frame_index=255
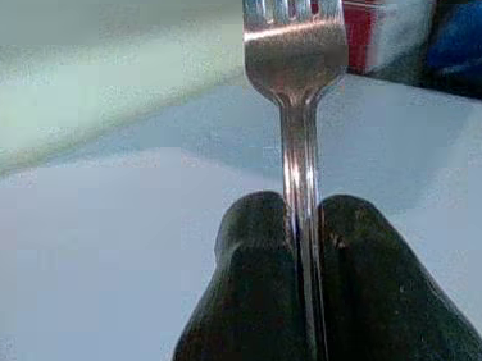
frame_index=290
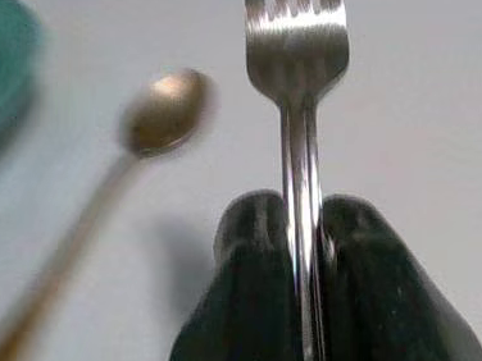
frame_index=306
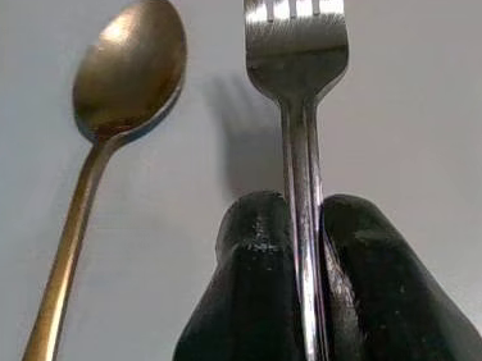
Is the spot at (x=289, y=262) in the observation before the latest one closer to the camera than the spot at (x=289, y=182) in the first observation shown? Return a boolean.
true

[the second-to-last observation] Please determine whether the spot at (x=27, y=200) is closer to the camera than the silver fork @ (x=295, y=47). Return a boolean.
false

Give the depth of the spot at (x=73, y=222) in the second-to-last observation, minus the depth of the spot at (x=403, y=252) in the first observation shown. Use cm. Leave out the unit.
12.3

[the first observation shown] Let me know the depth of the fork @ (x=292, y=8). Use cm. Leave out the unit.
11.7

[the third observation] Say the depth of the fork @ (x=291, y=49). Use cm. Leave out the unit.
11.6

